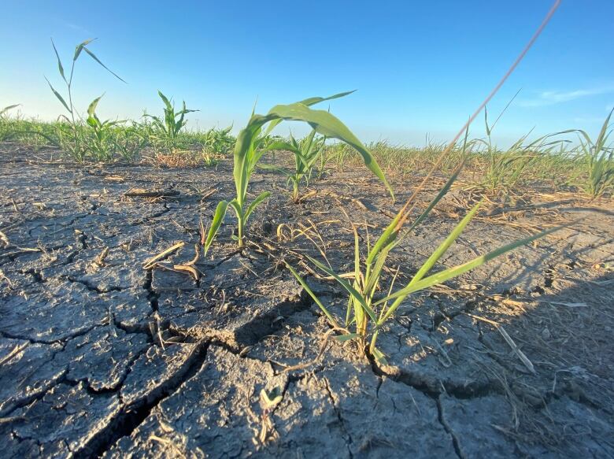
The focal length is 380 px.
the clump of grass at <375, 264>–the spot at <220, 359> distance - 200 millimeters
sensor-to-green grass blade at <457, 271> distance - 318 millimeters
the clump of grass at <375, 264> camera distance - 436 millimeters
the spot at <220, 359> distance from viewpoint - 417 millimeters
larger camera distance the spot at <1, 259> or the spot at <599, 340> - the spot at <1, 259>
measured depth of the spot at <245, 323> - 452 millimeters
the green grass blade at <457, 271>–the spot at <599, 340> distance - 302 millimeters
